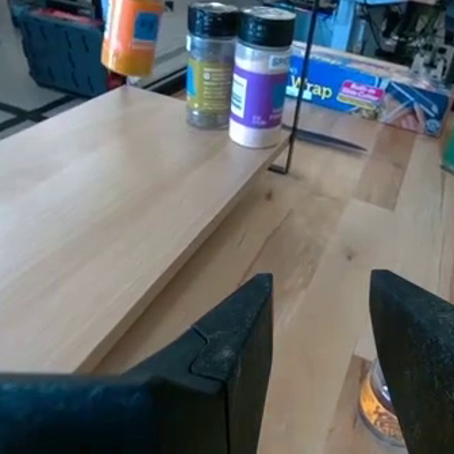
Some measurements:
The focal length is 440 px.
<question>Someone facing the camera is told to glance toward the shelf board at column 45, row 211. With 12 o'clock straight ahead, should they glance nearer 9 o'clock or 3 o'clock?</question>
<answer>3 o'clock</answer>
<question>Would a gripper entering from the left border of the photo reach the orange-labelled jar sooner than one entering from the right border?</question>
<answer>yes</answer>
